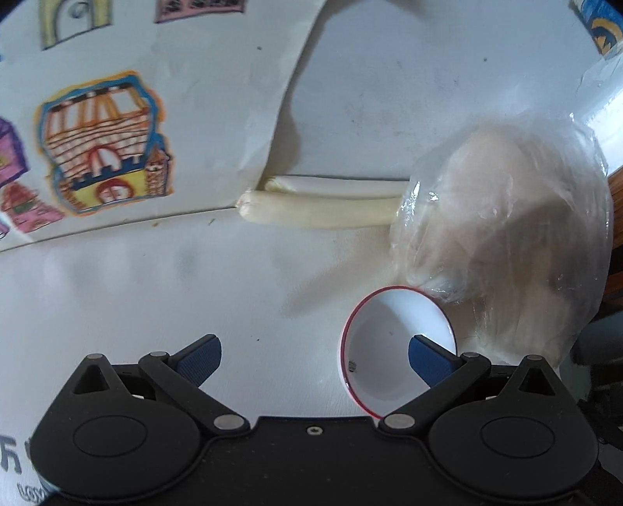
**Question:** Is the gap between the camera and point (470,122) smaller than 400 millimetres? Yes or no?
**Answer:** Yes.

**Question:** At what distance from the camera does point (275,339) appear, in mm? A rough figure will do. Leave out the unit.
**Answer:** 185

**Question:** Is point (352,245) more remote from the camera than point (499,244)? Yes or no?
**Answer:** Yes.

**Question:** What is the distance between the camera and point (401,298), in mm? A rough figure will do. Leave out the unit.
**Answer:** 188

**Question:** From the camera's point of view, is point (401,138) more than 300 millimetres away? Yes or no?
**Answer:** No.

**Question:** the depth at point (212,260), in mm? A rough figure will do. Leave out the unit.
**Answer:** 189

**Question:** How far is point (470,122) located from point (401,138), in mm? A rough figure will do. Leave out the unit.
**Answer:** 56

